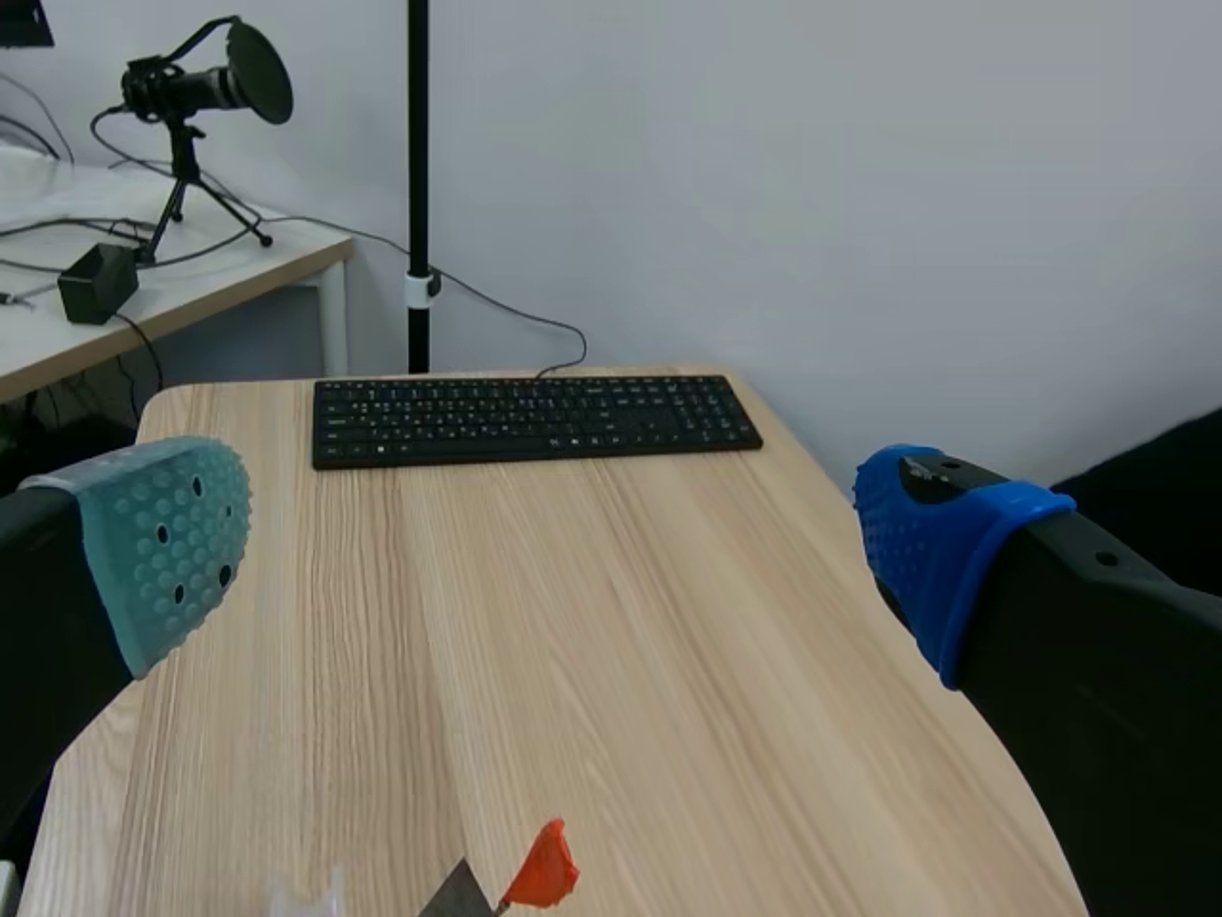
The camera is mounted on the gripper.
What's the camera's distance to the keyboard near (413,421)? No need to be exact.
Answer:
Roughly 66 cm
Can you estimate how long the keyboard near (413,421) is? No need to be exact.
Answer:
Roughly 41 cm
